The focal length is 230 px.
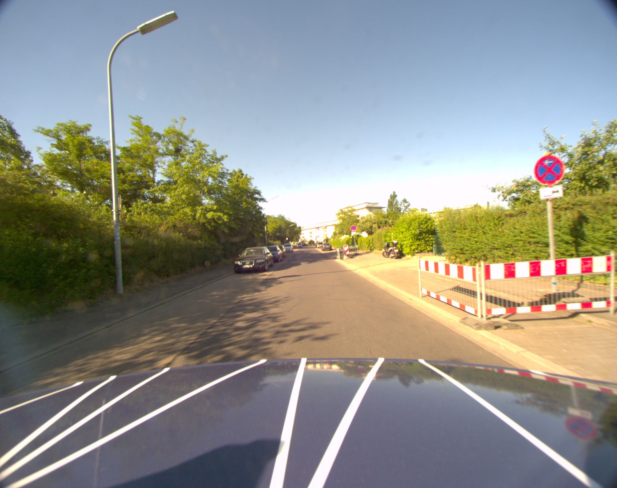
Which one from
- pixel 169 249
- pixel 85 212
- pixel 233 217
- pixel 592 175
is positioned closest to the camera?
pixel 592 175

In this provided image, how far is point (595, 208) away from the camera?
5546 mm

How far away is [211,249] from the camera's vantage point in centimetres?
1479

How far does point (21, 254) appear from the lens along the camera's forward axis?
4856mm

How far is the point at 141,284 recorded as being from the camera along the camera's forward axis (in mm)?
8760

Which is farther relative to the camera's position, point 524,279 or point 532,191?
point 532,191

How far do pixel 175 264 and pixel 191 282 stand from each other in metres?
1.14

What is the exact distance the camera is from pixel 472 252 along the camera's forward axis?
30.3 feet

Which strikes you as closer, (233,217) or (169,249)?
(169,249)

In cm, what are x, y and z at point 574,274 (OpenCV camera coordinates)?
(454, 52, 399)

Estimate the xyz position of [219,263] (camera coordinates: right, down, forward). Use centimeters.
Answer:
(-641, 143, 1620)

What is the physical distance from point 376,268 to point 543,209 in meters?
6.80

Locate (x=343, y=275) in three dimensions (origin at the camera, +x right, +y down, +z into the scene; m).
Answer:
(1.61, 1.48, 10.77)

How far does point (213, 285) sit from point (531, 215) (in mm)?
11699

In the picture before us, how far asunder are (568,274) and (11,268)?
10828 millimetres

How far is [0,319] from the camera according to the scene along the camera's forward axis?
179 inches

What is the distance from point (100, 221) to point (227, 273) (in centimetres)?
647

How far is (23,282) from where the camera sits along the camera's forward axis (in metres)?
4.93

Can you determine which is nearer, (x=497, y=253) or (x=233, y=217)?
(x=497, y=253)

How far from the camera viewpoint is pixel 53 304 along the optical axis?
547cm

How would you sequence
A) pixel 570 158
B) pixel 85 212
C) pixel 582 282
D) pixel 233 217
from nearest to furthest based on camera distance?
pixel 582 282 < pixel 570 158 < pixel 85 212 < pixel 233 217

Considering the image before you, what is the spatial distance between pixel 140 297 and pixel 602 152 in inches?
618

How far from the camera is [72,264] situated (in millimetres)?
6027
